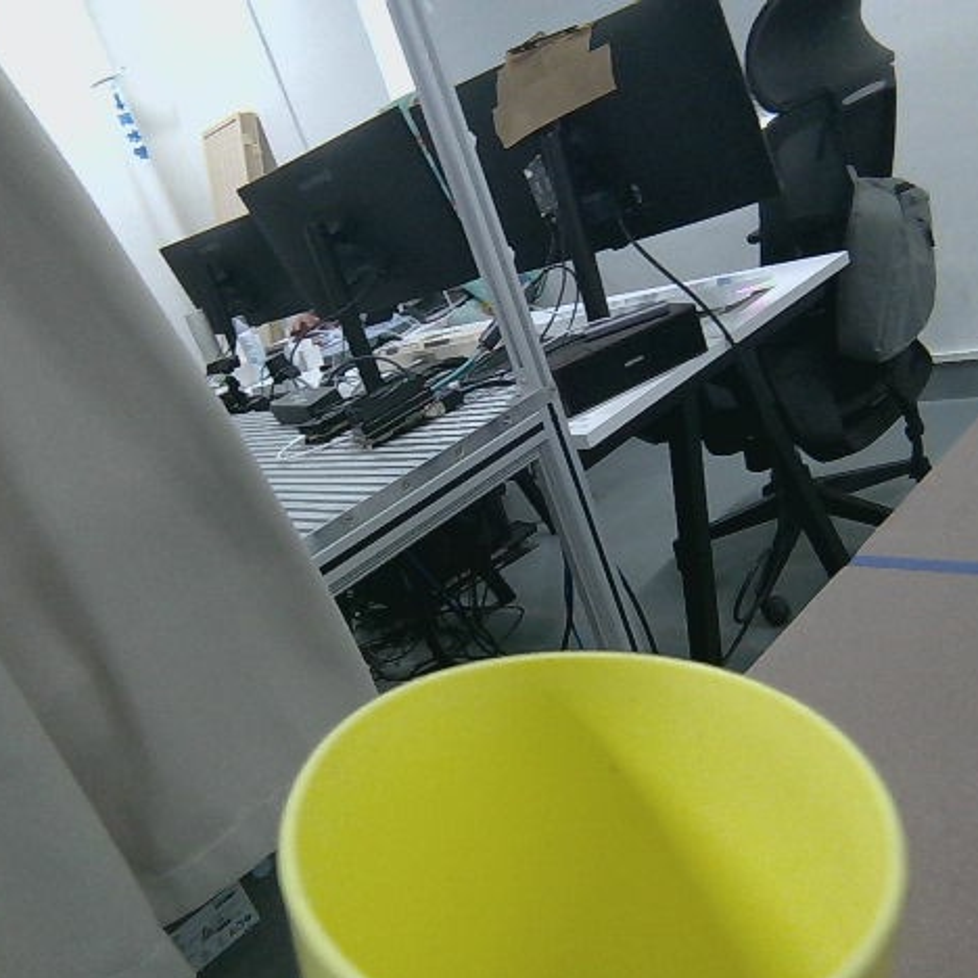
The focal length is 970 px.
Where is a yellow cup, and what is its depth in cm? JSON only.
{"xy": [671, 862], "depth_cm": 15.2}
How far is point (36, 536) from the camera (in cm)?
62.6
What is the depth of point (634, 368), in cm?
123.3
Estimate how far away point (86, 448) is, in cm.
64.9
